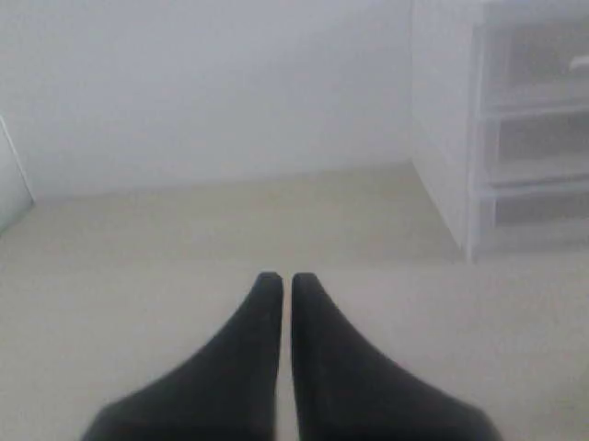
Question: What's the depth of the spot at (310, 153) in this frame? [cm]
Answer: Looks like 67 centimetres.

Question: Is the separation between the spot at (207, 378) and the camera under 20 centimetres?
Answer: Yep

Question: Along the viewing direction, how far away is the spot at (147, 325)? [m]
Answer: Looks like 0.44 metres.

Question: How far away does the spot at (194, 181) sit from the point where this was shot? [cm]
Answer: About 71 centimetres from the camera.

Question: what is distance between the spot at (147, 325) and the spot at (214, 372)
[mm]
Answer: ~402 millimetres

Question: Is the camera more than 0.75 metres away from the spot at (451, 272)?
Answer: Nope

